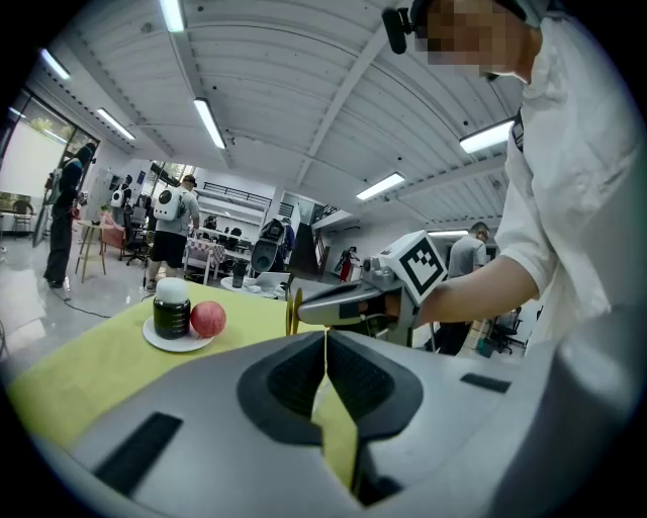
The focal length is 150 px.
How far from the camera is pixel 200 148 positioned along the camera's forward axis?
2271 mm

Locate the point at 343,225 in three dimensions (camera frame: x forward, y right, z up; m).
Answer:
(4.790, 0.652, 1.055)

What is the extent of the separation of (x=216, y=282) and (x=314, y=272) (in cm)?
340.7

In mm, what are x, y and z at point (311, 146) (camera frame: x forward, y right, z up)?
(1930, -159, 1630)

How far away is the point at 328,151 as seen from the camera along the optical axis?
2094 millimetres

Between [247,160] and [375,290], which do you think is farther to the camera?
[247,160]

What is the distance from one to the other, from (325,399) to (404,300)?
8.00 inches

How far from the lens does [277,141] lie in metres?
2.017

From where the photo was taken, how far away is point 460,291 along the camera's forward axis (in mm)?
180

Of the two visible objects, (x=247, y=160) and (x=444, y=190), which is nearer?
(x=444, y=190)

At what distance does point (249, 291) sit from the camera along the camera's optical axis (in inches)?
36.14

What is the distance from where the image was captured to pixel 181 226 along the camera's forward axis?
164.7 centimetres

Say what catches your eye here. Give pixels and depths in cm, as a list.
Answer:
- spoon (295, 309): 18.4 cm

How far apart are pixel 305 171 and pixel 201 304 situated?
3.010 metres

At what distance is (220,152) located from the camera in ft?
7.522

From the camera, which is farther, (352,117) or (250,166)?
(250,166)

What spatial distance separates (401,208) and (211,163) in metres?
4.578

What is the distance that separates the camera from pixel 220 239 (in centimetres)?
369.9
